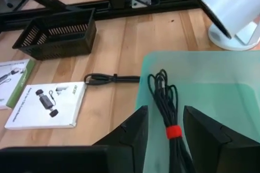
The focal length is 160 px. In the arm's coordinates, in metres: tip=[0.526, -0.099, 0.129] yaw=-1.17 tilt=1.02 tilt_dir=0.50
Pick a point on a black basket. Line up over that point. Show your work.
Black basket: pixel (56, 31)
Where the gripper would land: (176, 156)
Error right in the picture ≈ -0.277 m
Error up in the picture ≈ 0.302 m
Picture right, in the arm's axes = (cos(yaw), sin(yaw)) = (cos(-1.17), sin(-1.17)) = (0.390, -0.921)
Picture up, in the arm's axes = (-sin(yaw), cos(yaw)) = (0.921, 0.390)
Move = error right × picture right + error up × picture up = -0.277 × (0.390, -0.921) + 0.302 × (0.921, 0.390) = (0.170, 0.373) m
New position = tip + move = (0.526, -0.099) + (0.170, 0.373) = (0.696, 0.274) m
Distance to move = √(0.170² + 0.373²) = 0.410 m
Lined up before the move (within 0.02 m)? 0.410 ≥ 0.02, so no
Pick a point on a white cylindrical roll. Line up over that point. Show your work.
White cylindrical roll: pixel (242, 19)
Where the gripper would land: (176, 156)
Error right in the picture ≈ 0.121 m
Error up in the picture ≈ 0.183 m
Picture right, in the arm's axes = (cos(yaw), sin(yaw)) = (cos(-1.17), sin(-1.17)) = (0.390, -0.921)
Picture up, in the arm's axes = (-sin(yaw), cos(yaw)) = (0.921, 0.390)
Move = error right × picture right + error up × picture up = 0.121 × (0.390, -0.921) + 0.183 × (0.921, 0.390) = (0.216, -0.040) m
New position = tip + move = (0.526, -0.099) + (0.216, -0.040) = (0.742, -0.139) m
Distance to move = √(0.216² + (-0.040)²) = 0.220 m
Lined up before the move (within 0.02 m)? 0.220 ≥ 0.02, so no
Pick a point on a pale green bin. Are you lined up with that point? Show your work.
Pale green bin: pixel (233, 97)
Where the gripper would land: (176, 156)
Error right in the picture ≈ 0.097 m
Error up in the picture ≈ 0.090 m
Picture right, in the arm's axes = (cos(yaw), sin(yaw)) = (cos(-1.17), sin(-1.17)) = (0.390, -0.921)
Picture up, in the arm's axes = (-sin(yaw), cos(yaw)) = (0.921, 0.390)
Move = error right × picture right + error up × picture up = 0.097 × (0.390, -0.921) + 0.090 × (0.921, 0.390) = (0.121, -0.054) m
New position = tip + move = (0.526, -0.099) + (0.121, -0.054) = (0.647, -0.153) m
Distance to move = √(0.121² + (-0.054)²) = 0.133 m
Lined up (within 0.02 m)? 0.133 ≥ 0.02, so no
